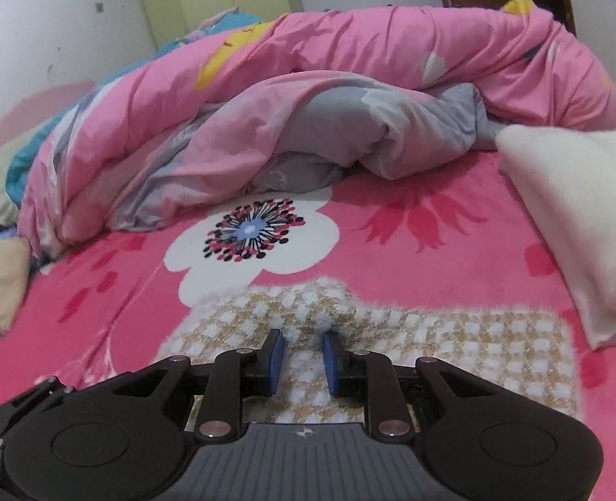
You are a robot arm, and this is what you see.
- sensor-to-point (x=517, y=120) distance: 0.374 m.
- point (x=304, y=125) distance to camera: 0.333 m.
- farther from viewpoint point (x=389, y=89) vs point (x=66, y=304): Point (x=66, y=304).
